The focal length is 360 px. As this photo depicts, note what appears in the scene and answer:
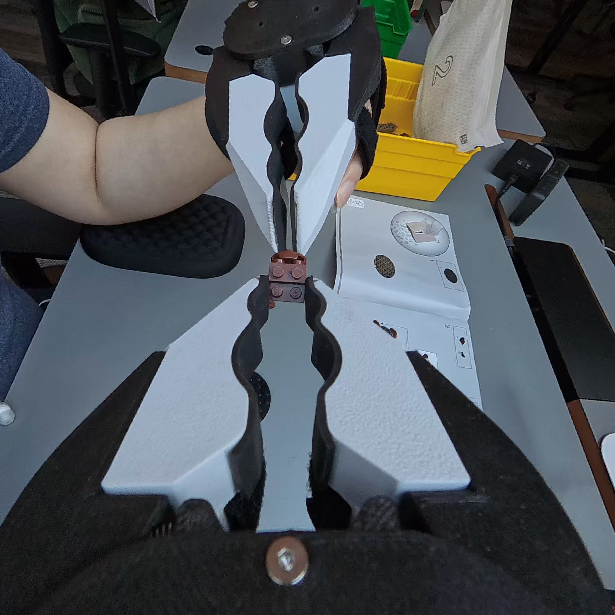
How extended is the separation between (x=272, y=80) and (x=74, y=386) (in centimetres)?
31.1

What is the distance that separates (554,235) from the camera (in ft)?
1.92

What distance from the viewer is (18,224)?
49.5 cm

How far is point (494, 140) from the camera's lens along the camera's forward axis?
1.429 feet

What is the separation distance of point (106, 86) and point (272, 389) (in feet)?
3.44

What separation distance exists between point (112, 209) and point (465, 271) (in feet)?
1.48

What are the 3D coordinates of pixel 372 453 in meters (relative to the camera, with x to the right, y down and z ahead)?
(0.012, 0.028, 0.069)

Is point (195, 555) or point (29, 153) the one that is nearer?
point (195, 555)

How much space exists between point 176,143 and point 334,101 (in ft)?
0.72

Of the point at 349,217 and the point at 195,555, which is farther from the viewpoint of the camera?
the point at 349,217

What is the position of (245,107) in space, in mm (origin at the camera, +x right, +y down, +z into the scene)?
(-31, -99, 177)

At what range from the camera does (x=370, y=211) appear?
1.747 feet

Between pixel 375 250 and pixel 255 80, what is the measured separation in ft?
1.08

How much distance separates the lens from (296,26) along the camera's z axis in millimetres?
184

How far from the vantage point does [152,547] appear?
5.0 cm

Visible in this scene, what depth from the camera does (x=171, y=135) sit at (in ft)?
1.07

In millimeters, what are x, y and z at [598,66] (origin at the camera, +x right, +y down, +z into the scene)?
(2374, -1974, 3058)

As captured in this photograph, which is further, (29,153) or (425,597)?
(29,153)

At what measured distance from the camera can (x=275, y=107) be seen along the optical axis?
0.581 ft

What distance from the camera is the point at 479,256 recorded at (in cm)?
52.8

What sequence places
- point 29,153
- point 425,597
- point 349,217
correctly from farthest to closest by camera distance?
1. point 349,217
2. point 29,153
3. point 425,597

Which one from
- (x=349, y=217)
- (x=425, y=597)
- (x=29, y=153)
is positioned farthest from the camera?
(x=349, y=217)

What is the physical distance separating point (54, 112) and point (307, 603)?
41.7 centimetres
